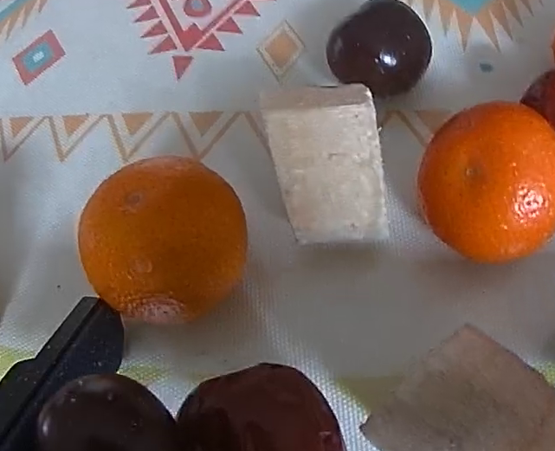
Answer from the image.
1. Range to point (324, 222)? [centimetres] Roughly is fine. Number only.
11
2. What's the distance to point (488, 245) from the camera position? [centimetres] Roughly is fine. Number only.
10
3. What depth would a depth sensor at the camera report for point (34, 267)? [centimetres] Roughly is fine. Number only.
13
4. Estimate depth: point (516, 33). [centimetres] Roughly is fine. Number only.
15
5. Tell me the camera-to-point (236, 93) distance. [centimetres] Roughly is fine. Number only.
15
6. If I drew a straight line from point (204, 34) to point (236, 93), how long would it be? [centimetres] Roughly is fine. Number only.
3
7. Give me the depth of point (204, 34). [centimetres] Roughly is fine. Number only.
16
